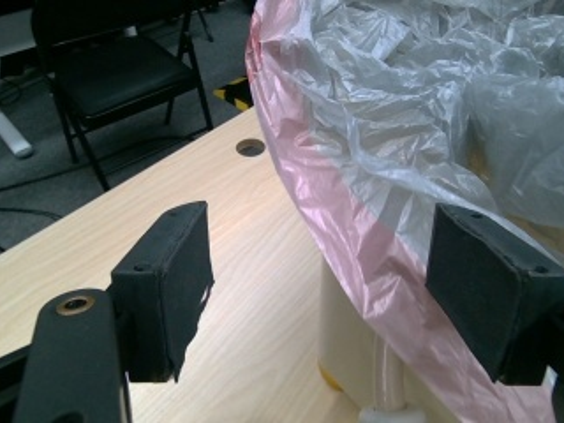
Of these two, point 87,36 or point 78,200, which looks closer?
point 87,36

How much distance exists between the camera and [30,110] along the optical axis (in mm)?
1842

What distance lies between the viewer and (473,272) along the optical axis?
0.269 ft

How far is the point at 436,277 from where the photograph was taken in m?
0.097

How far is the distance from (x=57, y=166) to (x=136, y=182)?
1201mm

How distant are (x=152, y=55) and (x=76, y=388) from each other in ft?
4.743

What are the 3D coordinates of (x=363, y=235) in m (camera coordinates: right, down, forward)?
(0.030, 0.009, 0.139)

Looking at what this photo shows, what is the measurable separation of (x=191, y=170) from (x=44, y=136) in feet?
4.726

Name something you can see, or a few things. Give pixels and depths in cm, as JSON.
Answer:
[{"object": "cream bin", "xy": [355, 351], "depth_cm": 26.7}, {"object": "wooden table", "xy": [90, 256], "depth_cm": 49.4}]

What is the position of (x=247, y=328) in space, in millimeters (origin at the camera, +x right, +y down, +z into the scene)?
(-38, 131, 428)

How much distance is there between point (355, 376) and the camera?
0.287 m

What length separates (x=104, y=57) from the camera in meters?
1.294

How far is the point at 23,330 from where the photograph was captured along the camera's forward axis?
42.5 cm

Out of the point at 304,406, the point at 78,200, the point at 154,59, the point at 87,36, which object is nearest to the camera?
the point at 304,406

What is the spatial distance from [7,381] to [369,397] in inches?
10.76

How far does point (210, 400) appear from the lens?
0.377 metres

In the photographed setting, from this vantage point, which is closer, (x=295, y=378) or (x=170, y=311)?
(x=170, y=311)

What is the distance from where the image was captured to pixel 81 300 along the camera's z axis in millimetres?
68
